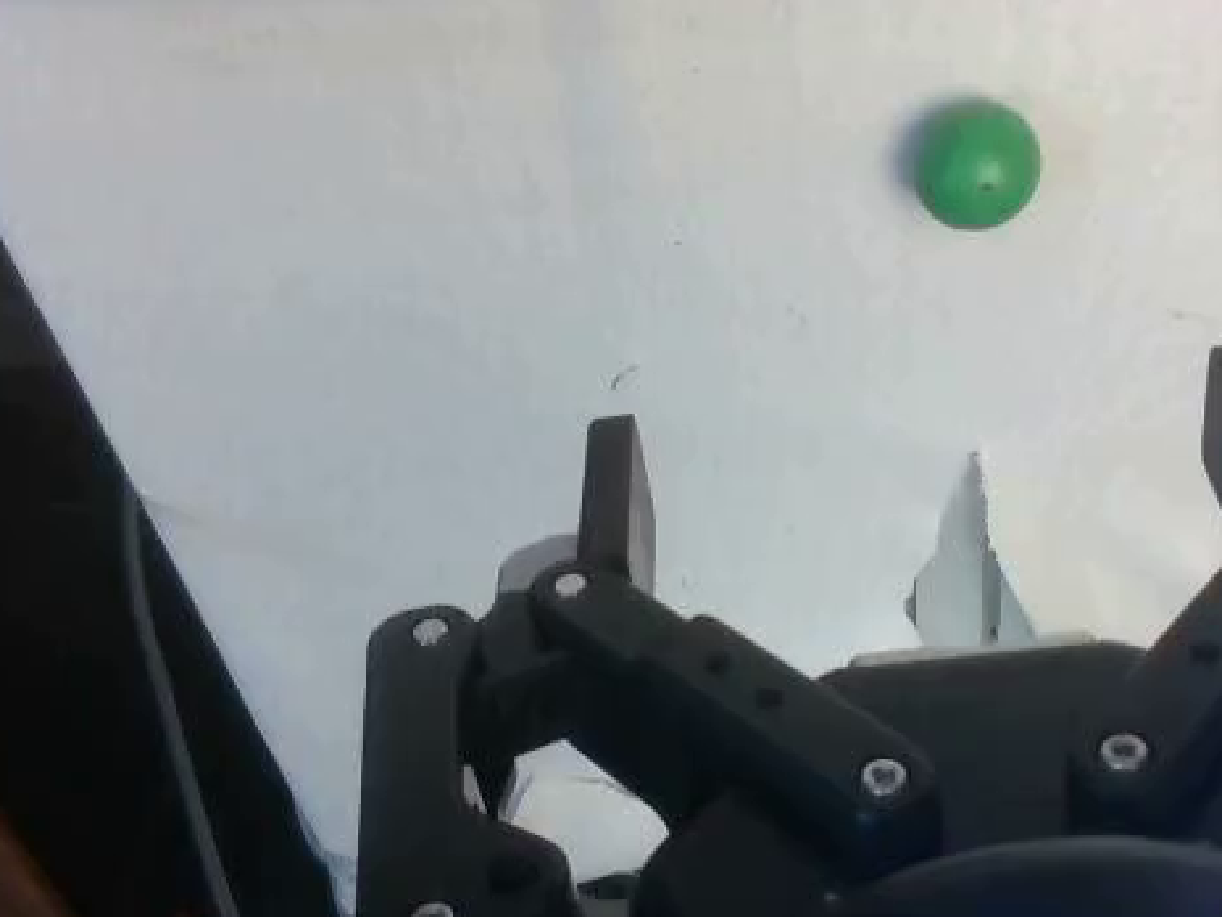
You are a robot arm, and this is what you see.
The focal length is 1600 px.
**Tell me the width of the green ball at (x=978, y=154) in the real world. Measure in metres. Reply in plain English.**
The real width of the green ball at (x=978, y=154) is roughly 0.041 m.

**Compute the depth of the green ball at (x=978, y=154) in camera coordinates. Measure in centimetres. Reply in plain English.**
The camera is separated from the green ball at (x=978, y=154) by 54.9 cm.

